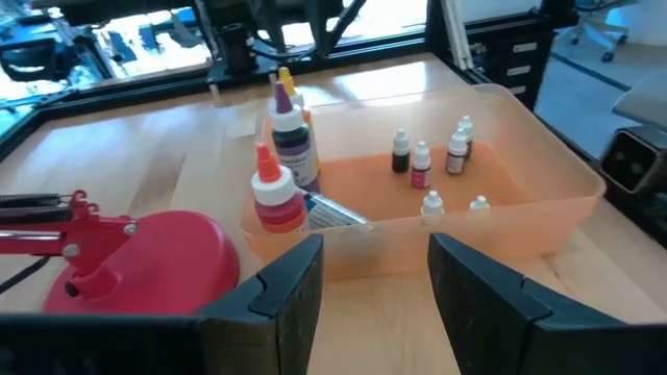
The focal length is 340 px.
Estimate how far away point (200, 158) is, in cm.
44.1
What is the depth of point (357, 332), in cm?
23.6
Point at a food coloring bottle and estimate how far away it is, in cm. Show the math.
Position in the image: (278, 197)
Edge pixels: (273, 154), (284, 233)
Size in the image = sqrt((284 - 273)^2 + (233 - 154)^2) = 80 px
Real size ≈ 5.5 cm
Distance = focal length * real size / size in the image = 340 * 5.5 / 80 = 23.4 cm
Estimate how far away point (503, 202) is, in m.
0.317
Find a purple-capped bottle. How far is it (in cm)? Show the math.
Position in the image: (290, 134)
Edge pixels: (274, 143), (309, 134)
Size in the image = sqrt((309 - 274)^2 + (143 - 134)^2) = 36 px
Real size ≈ 3.3 cm
Distance = focal length * real size / size in the image = 340 * 3.3 / 36 = 31.2 cm
